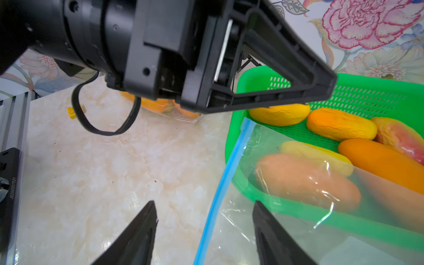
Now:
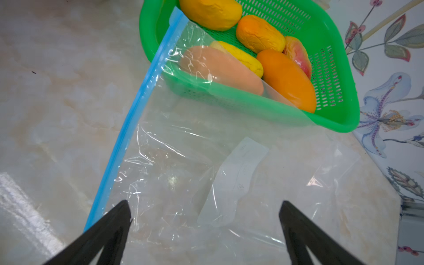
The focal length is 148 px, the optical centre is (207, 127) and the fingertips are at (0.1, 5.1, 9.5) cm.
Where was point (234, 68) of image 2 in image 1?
[314, 176]
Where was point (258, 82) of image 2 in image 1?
[350, 188]
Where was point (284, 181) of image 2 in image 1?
out of view
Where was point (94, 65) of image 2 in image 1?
[189, 171]
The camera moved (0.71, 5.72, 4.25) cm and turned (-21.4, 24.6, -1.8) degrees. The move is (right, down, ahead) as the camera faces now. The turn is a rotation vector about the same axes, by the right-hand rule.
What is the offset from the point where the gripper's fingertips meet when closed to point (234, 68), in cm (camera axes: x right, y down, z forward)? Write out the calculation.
Match in image 1: (314, 176)
Lens distortion: small, but non-square pixels can throw off triangulation
Depth by eye ≈ 20.8 cm
Right of the camera ≈ 3.9 cm
Down from the camera ≈ -7.7 cm
Offset = (right, down, depth) − fingertips = (3.9, -7.7, 20.8) − (0.1, 5.1, 9.5) = (3.8, -12.8, 11.3) cm
Would closing now pinch that exact spot? no
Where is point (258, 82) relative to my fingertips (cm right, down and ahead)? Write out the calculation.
Match in image 1: (350, 188)
Lens distortion: small, but non-square pixels can throw off triangulation
Depth by eye ≈ 22.8 cm
Right of the camera ≈ 7.9 cm
Down from the camera ≈ -6.4 cm
Offset = (right, down, depth) − fingertips = (7.9, -6.4, 22.8) − (0.1, 5.1, 9.5) = (7.8, -11.5, 13.3) cm
Would closing now pinch that exact spot? no
